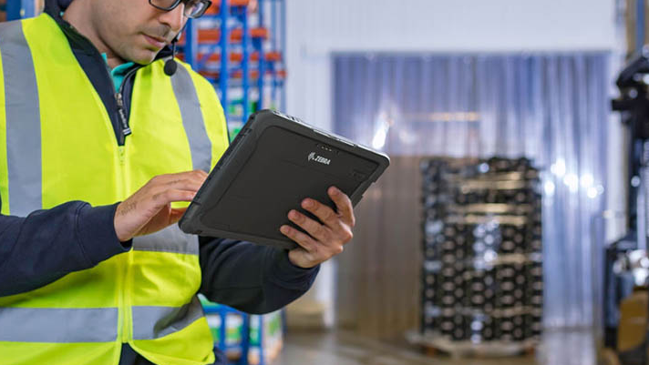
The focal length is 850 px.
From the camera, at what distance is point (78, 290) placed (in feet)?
4.91

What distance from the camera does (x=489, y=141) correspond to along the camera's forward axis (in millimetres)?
13217

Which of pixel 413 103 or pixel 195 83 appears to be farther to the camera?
pixel 413 103

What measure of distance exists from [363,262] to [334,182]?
11.4 m

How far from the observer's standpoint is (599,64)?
13.4 meters

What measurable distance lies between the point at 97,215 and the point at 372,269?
11656mm

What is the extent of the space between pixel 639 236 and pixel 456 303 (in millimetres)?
4272

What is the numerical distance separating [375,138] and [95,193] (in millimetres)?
11703

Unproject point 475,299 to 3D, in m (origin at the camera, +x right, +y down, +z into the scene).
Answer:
(1.84, 1.43, 10.54)

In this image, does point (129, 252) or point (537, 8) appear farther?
point (537, 8)

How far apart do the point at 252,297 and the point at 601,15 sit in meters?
12.6

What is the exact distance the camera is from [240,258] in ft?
5.83

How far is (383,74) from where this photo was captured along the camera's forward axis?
43.3 ft

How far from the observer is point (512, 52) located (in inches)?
521

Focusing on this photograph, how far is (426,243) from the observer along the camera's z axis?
10926mm

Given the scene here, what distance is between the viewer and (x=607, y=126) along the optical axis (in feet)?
43.7

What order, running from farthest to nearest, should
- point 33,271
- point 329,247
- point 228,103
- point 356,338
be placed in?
point 356,338, point 228,103, point 329,247, point 33,271

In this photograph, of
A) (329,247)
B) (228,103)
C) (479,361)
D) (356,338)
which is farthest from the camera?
(356,338)

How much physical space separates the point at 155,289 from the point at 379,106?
11.8 metres

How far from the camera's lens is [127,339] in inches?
59.8

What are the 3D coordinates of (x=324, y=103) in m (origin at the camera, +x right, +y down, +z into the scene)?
(0.00, -1.21, 13.09)

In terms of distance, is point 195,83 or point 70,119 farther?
point 195,83

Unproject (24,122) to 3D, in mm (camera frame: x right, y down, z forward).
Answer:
(-536, -107, 1494)
